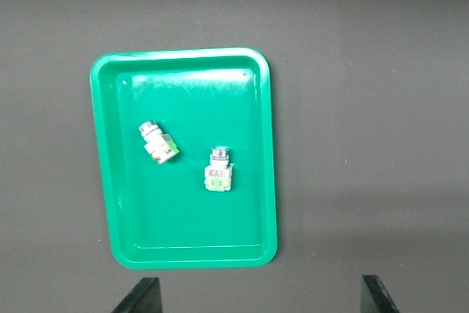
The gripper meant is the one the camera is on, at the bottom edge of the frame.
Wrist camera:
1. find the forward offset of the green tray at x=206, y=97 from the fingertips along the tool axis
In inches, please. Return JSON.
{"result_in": 14.9}
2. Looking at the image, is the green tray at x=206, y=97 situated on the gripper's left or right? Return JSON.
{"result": "left"}
